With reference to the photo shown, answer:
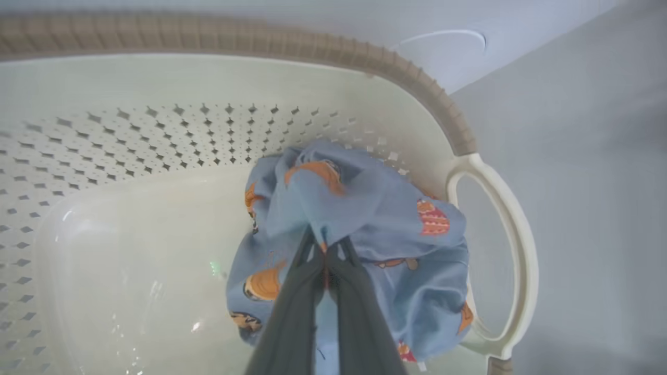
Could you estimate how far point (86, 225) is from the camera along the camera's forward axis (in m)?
0.182

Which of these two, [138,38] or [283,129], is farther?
[283,129]

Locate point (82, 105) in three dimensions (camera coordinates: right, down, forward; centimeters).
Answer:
(-10.1, -3.1, 9.8)

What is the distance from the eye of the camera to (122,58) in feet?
0.272

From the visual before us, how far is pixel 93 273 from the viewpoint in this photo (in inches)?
7.32

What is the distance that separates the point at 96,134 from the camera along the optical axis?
116mm

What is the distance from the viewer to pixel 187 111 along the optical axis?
121 mm

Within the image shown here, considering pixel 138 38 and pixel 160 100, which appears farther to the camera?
pixel 160 100

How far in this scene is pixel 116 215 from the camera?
0.188m

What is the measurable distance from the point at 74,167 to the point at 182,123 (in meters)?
0.070

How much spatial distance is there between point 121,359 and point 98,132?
183mm

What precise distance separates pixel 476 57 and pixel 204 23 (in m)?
0.206

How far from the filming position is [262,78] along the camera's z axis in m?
0.111

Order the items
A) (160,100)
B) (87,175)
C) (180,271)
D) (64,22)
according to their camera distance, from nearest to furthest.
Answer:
(64,22), (160,100), (87,175), (180,271)

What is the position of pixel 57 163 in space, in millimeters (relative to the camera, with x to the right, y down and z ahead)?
(-143, -10, 126)

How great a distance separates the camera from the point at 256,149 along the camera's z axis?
0.166 m

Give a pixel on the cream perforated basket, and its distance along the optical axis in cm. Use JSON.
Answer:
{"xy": [156, 130], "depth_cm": 12.9}

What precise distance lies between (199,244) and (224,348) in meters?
0.090
